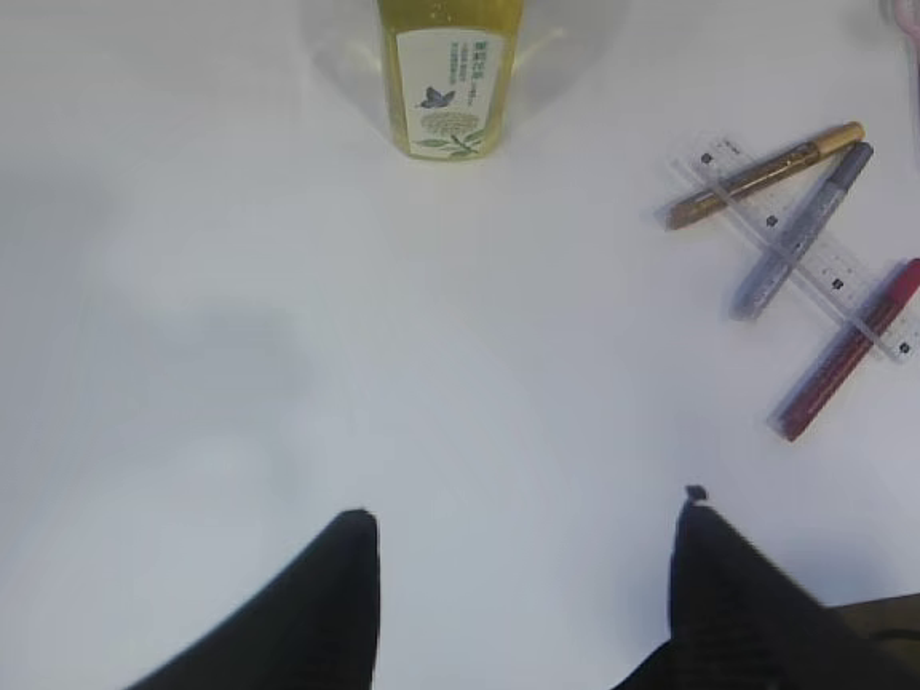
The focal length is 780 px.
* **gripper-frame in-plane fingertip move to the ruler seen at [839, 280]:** 0.182 m right, 0.048 m down
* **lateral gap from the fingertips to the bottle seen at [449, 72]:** 0.031 m left
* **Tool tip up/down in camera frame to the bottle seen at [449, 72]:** up
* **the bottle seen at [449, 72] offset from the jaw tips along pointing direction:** 0.263 m
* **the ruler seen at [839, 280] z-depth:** 0.451 m
